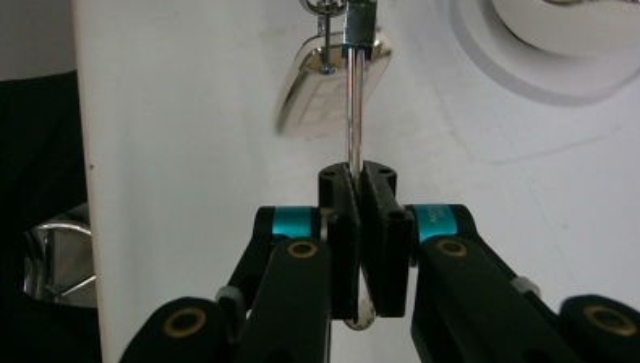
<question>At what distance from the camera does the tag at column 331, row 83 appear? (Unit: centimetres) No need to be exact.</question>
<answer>I'd estimate 14cm.</answer>
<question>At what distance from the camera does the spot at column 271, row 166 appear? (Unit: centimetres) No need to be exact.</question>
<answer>I'd estimate 25cm.</answer>
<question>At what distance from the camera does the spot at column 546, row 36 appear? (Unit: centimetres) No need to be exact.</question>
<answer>I'd estimate 24cm.</answer>
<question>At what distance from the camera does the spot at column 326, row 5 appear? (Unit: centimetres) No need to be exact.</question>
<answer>I'd estimate 10cm.</answer>
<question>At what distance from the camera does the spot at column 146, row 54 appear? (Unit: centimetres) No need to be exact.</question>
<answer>I'd estimate 27cm.</answer>
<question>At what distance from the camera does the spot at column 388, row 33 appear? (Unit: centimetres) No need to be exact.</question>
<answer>I'd estimate 29cm.</answer>
